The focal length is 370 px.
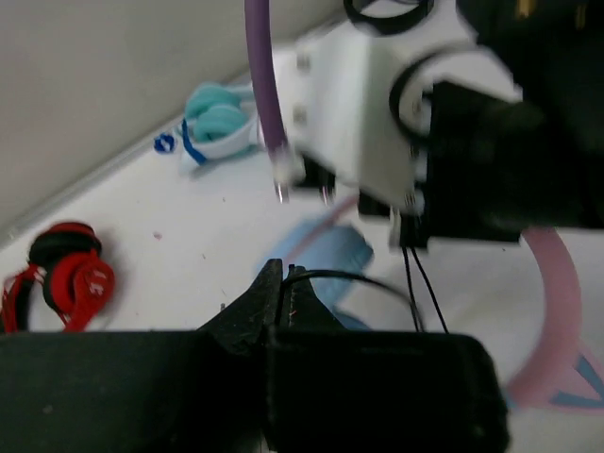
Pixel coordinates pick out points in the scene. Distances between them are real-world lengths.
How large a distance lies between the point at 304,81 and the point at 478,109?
88 millimetres

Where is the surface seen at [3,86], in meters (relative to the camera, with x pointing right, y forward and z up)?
(-0.411, 0.505, 0.198)

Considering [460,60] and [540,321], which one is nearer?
[540,321]

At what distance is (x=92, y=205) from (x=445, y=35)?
2.136 ft

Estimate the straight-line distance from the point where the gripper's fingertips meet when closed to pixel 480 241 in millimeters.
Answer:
102

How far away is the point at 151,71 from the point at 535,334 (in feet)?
2.130

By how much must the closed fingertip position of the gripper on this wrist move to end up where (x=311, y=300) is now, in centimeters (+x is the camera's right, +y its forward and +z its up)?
(0.9, -4.8, -0.3)

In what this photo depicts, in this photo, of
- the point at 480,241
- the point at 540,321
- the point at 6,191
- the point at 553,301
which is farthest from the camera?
the point at 6,191

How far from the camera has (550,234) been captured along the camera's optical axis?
235 mm

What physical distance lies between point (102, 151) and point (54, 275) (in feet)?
0.904

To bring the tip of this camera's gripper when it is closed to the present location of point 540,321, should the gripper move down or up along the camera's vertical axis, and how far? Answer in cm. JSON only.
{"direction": "down", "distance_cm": 8.2}

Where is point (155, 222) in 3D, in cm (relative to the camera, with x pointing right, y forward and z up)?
(-23.1, 58.1, 1.2)

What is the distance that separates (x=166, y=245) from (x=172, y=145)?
0.609 feet

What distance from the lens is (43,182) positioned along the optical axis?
0.648m

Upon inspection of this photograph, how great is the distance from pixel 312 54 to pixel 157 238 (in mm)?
494

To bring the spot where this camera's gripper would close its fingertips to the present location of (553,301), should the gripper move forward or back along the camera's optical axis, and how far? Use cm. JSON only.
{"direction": "forward", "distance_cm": 9.3}

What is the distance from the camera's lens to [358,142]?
5.13 inches

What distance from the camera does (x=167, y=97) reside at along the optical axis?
64.5cm

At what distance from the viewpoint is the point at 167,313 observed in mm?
508

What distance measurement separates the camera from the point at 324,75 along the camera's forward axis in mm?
132

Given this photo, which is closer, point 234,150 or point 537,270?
point 537,270

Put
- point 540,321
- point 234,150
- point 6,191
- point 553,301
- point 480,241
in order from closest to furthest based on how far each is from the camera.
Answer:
point 480,241, point 553,301, point 540,321, point 234,150, point 6,191

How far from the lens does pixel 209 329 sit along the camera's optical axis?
8.1 centimetres

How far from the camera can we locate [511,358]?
389 millimetres

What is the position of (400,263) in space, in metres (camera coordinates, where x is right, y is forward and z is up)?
(0.122, 0.459, -0.042)

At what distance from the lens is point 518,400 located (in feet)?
0.848

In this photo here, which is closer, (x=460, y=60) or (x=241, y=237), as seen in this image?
(x=241, y=237)
